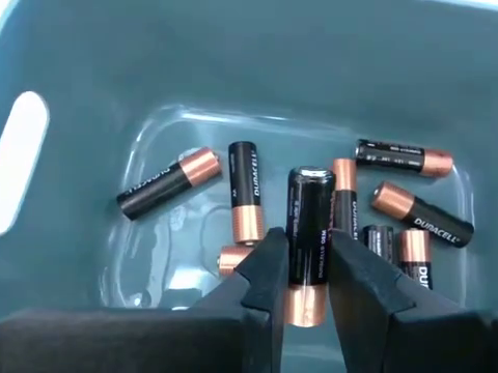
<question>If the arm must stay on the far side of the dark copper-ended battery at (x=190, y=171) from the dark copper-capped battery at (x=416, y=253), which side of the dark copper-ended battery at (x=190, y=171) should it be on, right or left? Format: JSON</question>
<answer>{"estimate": "left"}</answer>
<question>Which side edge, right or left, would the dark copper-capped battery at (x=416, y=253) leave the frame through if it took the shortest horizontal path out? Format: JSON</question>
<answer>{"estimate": "right"}</answer>
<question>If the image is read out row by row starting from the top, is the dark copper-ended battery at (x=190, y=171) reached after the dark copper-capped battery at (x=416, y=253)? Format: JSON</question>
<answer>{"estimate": "no"}</answer>
